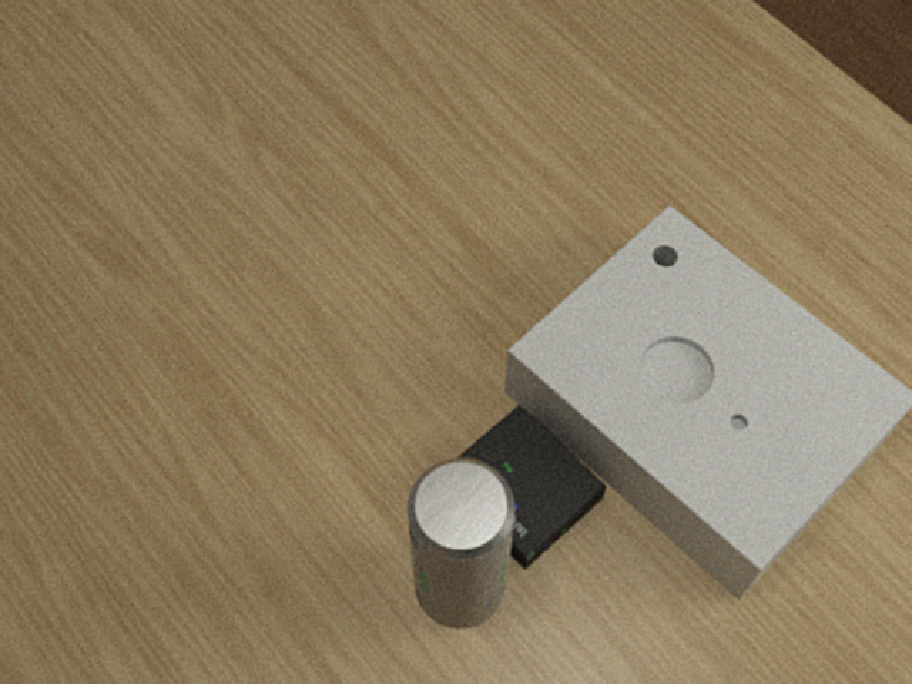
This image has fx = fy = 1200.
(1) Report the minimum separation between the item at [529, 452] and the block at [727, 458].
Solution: Around 0.7 cm
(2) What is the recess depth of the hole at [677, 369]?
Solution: Around 0.7 cm
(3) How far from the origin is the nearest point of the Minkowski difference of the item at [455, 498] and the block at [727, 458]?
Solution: Around 8.3 cm
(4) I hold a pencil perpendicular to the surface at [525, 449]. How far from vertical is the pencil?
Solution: Around 0 degrees
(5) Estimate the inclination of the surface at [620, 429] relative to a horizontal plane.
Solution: Around 0 degrees
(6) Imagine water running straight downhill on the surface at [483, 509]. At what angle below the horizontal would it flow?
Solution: Around 0 degrees
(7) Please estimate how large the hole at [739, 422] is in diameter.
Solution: Around 1.0 cm
